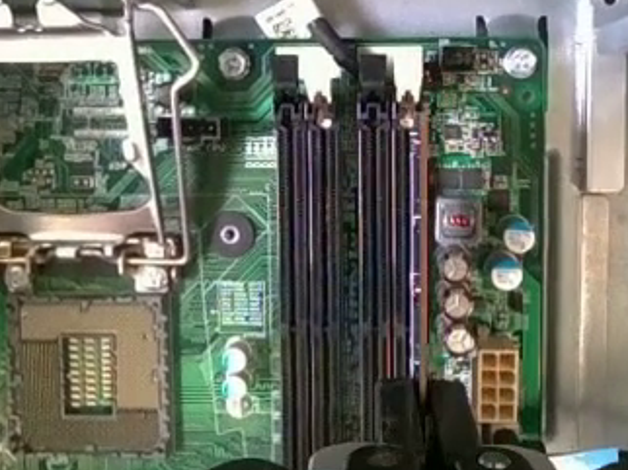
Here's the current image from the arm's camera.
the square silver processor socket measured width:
40 millimetres
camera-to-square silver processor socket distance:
200 millimetres
